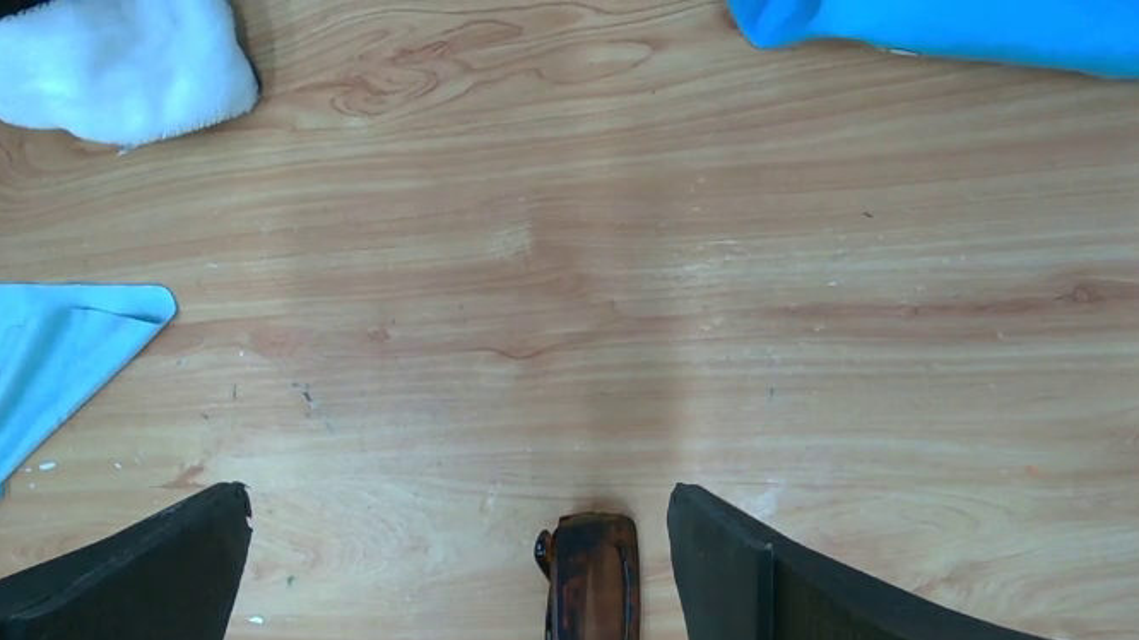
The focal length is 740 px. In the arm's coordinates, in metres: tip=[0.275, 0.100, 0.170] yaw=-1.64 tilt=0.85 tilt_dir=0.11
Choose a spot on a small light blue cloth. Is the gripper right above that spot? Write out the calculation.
Small light blue cloth: at (24, 346)
Going straight down, the gripper lands at: (544, 443)
Offset right in the picture ≈ -0.229 m
Offset up in the picture ≈ 0.040 m
Picture right, in the arm's axes = (cos(yaw), sin(yaw)) = (cos(-1.64), sin(-1.64)) = (-0.069, -0.998)
Picture up, in the arm's axes = (-sin(yaw), cos(yaw)) = (0.998, -0.069)
Move = offset right * picture right + offset up * picture up = -0.229 * (-0.069, -0.998) + 0.040 * (0.998, -0.069) = (0.056, 0.226) m
Goal = tip + move = (0.275, 0.100) + (0.056, 0.226) = (0.331, 0.326) m
Distance to move = sqrt(0.056^2 + 0.226^2) = 0.233 m
Lined up (within 0.02 m)? 0.233 >= 0.02, so no
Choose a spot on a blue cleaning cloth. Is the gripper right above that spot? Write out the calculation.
Blue cleaning cloth: at (1112, 38)
Going straight down, the gripper lands at: (544, 443)
Offset right in the picture ≈ 0.182 m
Offset up in the picture ≈ 0.134 m
Picture right, in the arm's axes = (cos(yaw), sin(yaw)) = (cos(-1.64), sin(-1.64)) = (-0.069, -0.998)
Picture up, in the arm's axes = (-sin(yaw), cos(yaw)) = (0.998, -0.069)
Move = offset right * picture right + offset up * picture up = 0.182 * (-0.069, -0.998) + 0.134 * (0.998, -0.069) = (0.121, -0.191) m
Goal = tip + move = (0.275, 0.100) + (0.121, -0.191) = (0.396, -0.091) m
Distance to move = sqrt(0.121^2 + (-0.191)^2) = 0.226 m
Lined up (within 0.02 m)? 0.226 >= 0.02, so no
